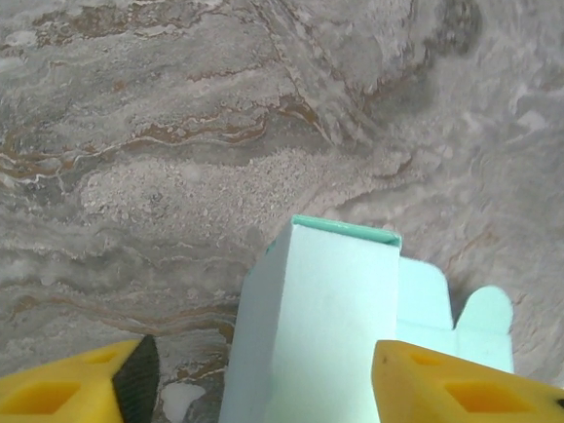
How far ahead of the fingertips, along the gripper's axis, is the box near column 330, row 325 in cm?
Roughly 2.4 cm
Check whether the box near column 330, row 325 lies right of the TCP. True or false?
True
